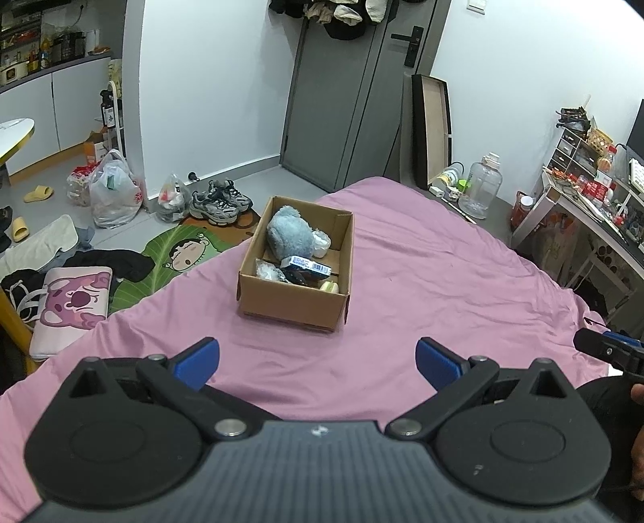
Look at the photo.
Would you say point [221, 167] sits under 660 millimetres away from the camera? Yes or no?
no

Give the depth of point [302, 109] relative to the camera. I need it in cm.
157.6 centimetres

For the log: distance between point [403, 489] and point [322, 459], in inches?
0.7 inches

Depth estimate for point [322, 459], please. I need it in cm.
5.0 centimetres

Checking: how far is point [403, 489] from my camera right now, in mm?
41 millimetres

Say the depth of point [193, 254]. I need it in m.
1.146 metres

